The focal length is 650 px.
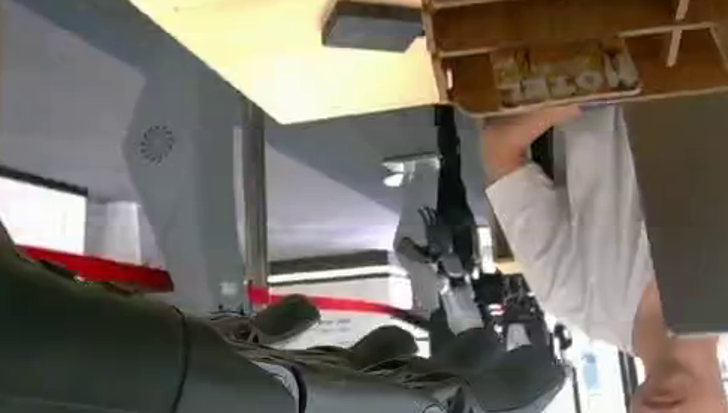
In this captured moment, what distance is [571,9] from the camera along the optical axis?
25.9 centimetres

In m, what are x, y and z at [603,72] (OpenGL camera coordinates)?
(0.093, 0.052, -0.245)

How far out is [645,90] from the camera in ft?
0.89

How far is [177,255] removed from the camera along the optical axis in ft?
4.85

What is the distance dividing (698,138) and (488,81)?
0.582 ft

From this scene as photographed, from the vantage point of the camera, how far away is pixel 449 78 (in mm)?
291

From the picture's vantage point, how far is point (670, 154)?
0.38 meters

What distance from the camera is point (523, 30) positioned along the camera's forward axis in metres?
0.26

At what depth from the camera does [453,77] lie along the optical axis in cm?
29.3

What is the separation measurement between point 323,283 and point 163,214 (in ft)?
18.00

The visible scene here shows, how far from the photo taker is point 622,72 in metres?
0.24

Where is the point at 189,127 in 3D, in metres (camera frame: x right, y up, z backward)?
(-0.404, 0.183, -1.512)

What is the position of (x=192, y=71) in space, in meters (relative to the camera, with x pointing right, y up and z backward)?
(-0.406, 0.322, -1.538)

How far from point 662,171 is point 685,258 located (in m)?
0.06

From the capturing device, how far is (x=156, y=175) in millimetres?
1514
